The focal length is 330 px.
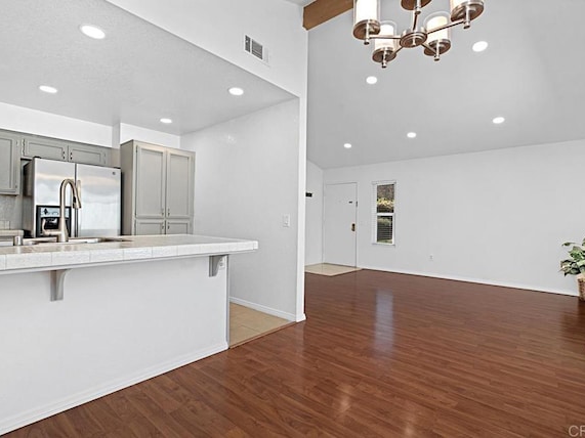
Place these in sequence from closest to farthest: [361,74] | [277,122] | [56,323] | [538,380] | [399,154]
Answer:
[56,323]
[538,380]
[277,122]
[361,74]
[399,154]

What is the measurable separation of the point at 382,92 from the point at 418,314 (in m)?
3.18

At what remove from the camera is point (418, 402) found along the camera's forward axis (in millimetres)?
2043

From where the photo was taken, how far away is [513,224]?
5.53m

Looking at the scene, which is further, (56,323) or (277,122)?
(277,122)

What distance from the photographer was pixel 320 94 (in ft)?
17.1

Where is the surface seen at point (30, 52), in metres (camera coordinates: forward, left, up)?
(2.65, 2.11, 1.34)

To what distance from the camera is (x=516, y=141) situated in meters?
5.37

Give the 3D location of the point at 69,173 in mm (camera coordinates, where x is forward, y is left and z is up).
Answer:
(3868, 2623, 535)

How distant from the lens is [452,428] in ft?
5.88

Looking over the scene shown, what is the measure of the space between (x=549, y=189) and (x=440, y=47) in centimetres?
411

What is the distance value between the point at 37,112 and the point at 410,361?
16.4 ft

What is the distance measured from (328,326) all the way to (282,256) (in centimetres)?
92

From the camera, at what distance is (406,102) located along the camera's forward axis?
5.00 metres

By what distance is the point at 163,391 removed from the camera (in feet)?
7.01

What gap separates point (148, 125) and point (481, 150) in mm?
5553

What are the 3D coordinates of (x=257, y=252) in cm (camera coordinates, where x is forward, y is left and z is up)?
(404, 43, -41)

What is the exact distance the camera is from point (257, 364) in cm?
254

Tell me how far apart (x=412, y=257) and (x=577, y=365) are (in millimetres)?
4164

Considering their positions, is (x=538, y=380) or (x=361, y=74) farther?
(x=361, y=74)

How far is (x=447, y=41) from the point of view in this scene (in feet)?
8.15

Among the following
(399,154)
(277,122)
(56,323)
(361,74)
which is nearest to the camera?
(56,323)

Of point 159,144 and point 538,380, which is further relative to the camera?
point 159,144
